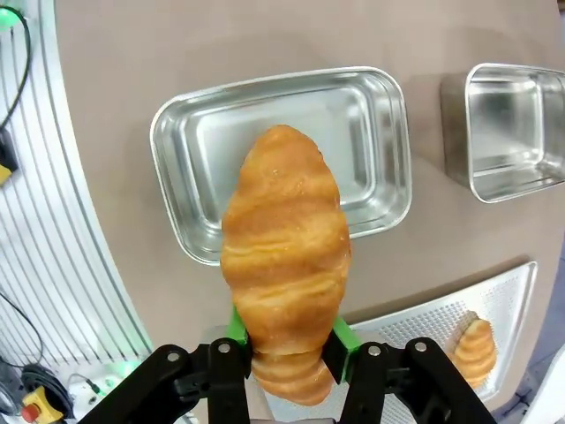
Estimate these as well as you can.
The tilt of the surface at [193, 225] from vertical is 9°.
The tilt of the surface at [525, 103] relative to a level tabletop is 2°.
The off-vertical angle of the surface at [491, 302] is 89°.
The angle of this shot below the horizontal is 71°.
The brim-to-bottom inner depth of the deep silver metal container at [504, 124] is 2.1 inches.
